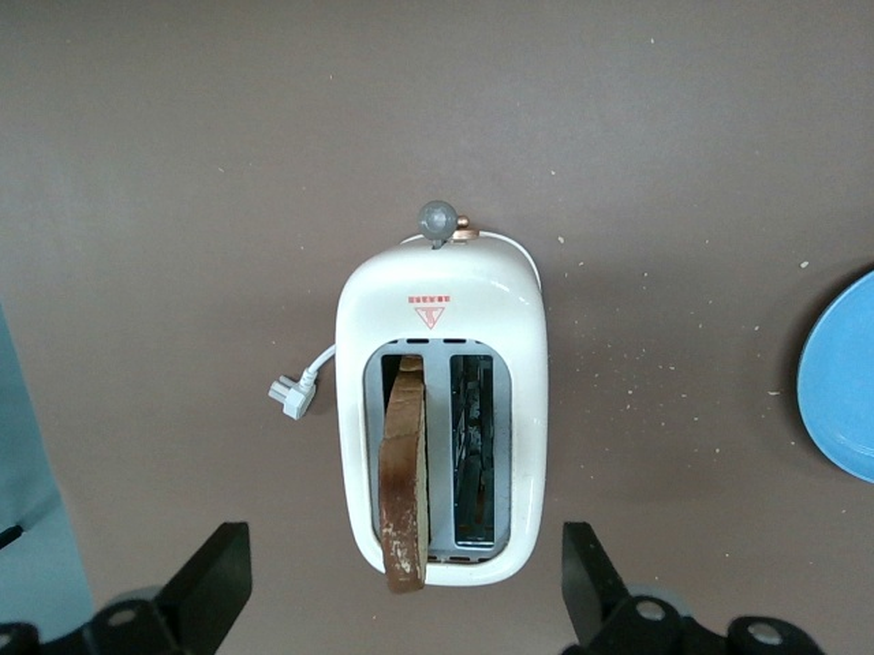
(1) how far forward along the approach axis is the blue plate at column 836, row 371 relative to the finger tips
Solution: approximately 0.27 meters
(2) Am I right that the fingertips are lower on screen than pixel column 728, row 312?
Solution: yes
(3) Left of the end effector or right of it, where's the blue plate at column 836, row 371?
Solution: right
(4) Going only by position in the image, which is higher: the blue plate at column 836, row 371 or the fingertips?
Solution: the blue plate at column 836, row 371
